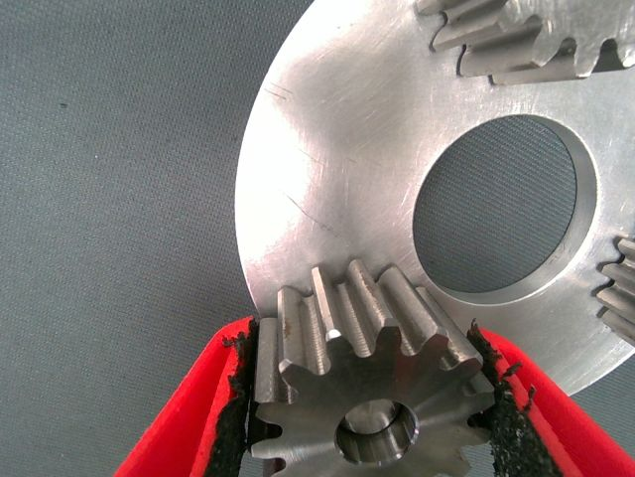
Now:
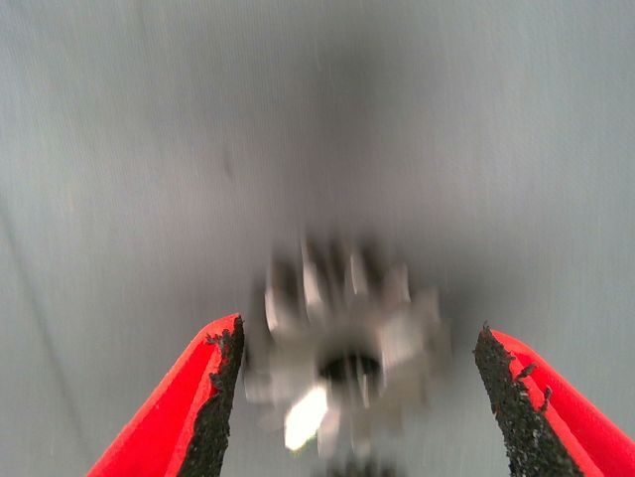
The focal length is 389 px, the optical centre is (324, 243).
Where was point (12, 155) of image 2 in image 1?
out of view
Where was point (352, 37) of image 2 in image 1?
out of view
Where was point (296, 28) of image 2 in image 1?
out of view
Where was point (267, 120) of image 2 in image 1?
out of view
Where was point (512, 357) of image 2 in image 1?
on the gripper
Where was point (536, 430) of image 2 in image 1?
on the gripper
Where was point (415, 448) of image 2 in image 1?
out of view
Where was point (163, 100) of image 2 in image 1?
out of view
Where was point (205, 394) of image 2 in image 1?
on the gripper
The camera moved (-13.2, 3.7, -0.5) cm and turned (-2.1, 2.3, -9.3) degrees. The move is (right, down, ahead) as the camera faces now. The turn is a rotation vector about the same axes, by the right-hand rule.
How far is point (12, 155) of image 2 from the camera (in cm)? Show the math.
In image 1: out of view, so can't triangulate
Depth ≈ 9.3 cm
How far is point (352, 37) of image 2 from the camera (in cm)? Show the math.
In image 1: out of view, so can't triangulate
Depth ≈ 9.2 cm
